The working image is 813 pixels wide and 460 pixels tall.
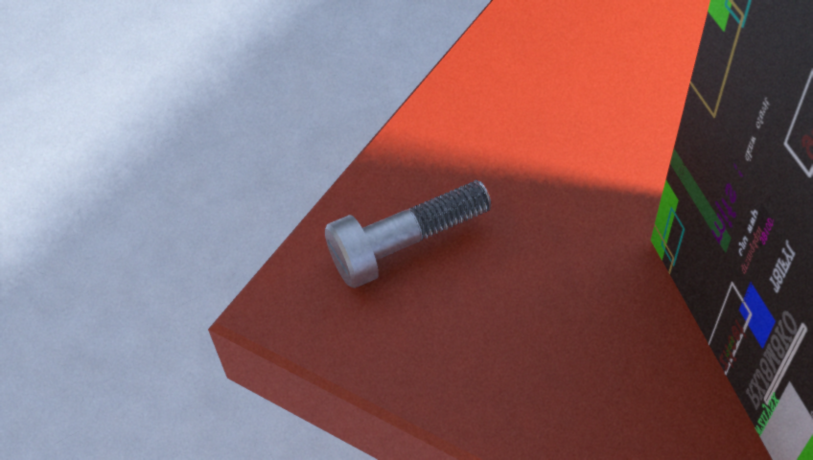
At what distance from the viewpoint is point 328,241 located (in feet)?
0.816

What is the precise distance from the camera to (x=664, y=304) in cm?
24.1

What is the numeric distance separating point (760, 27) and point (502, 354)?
0.336ft

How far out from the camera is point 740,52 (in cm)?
18.5

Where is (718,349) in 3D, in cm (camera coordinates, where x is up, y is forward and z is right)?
(-3.0, 22.6, 7.9)

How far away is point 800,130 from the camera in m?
0.170

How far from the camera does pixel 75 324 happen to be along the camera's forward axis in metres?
1.028

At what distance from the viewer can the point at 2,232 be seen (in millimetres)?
1124

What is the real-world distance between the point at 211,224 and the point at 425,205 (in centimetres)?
90.1

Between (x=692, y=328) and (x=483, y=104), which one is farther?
(x=483, y=104)

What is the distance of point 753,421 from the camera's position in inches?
8.50

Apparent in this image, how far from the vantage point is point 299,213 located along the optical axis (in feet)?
3.675

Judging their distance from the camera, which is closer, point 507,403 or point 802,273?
point 802,273

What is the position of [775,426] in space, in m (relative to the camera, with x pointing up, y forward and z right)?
(-0.045, 0.206, 0.084)

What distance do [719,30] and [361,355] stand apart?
0.385 feet

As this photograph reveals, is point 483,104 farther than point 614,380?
Yes

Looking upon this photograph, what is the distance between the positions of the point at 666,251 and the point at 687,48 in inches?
3.82
